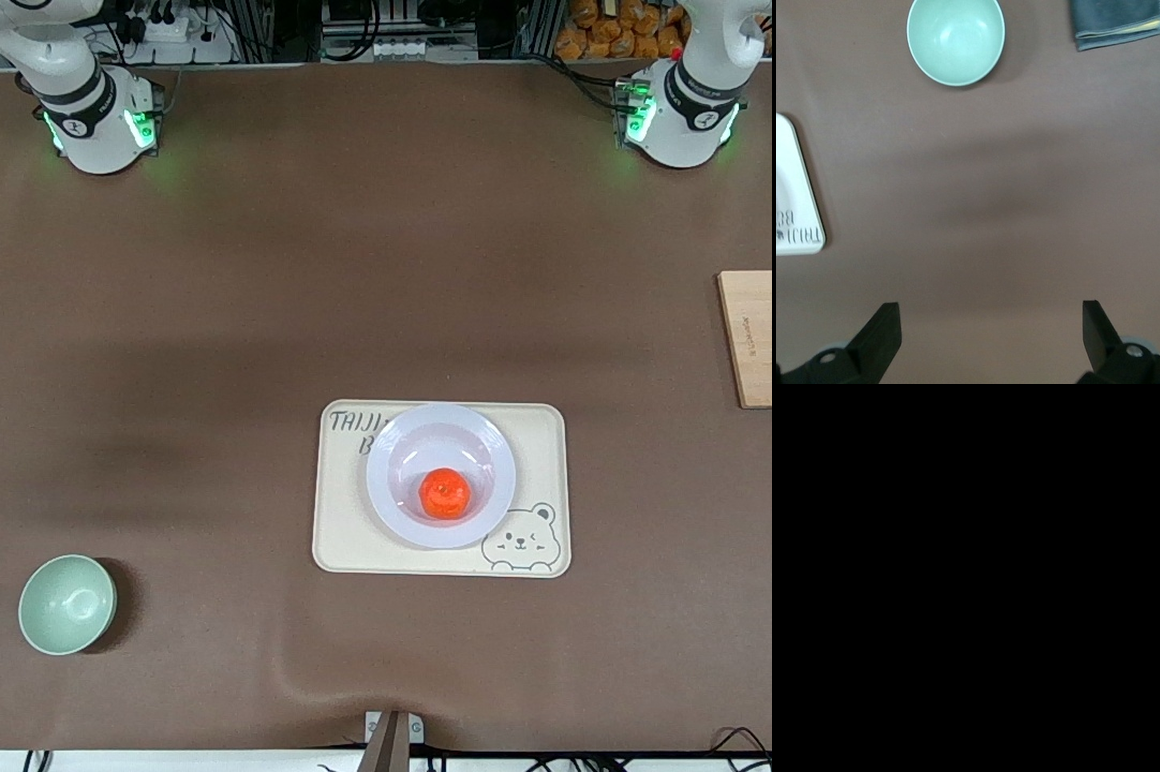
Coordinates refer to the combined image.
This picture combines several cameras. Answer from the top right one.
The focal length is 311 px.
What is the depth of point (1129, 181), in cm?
47.4
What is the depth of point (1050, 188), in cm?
49.8
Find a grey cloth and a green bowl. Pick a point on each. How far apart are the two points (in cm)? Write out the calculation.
Grey cloth: pixel (1119, 20), depth ≈ 41.2 cm
Green bowl: pixel (955, 38), depth ≈ 45.2 cm
Difference in the image plane ≈ 22.7 cm
Depth difference = 45.2 - 41.2 = 4.0 cm
Straight-line distance = sqrt(difference in the image plane^2 + depth difference^2) = sqrt(22.7^2 + 4.0^2) = 23.0 cm
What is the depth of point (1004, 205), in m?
0.52
